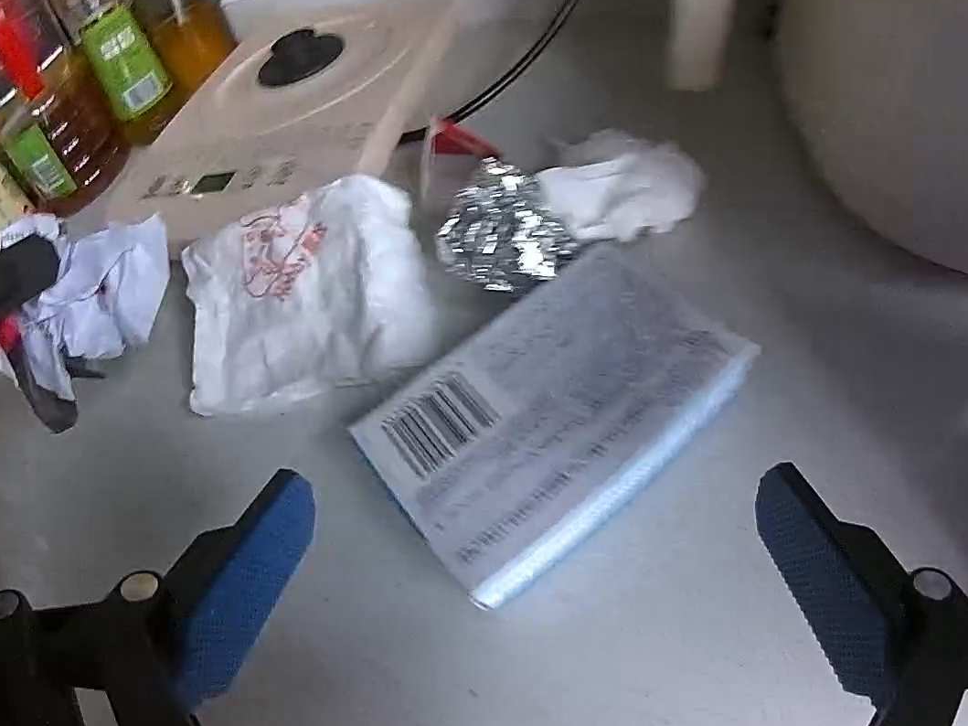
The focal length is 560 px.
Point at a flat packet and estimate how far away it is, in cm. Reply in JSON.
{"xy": [552, 403], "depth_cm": 15.4}
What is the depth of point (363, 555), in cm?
15.4
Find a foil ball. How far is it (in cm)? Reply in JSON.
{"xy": [500, 229], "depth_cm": 17.8}
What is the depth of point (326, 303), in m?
0.194
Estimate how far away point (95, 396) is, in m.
0.201
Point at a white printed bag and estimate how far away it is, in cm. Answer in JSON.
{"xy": [304, 284], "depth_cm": 19.5}
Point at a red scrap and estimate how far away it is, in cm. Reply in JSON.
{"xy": [456, 133], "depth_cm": 22.3}
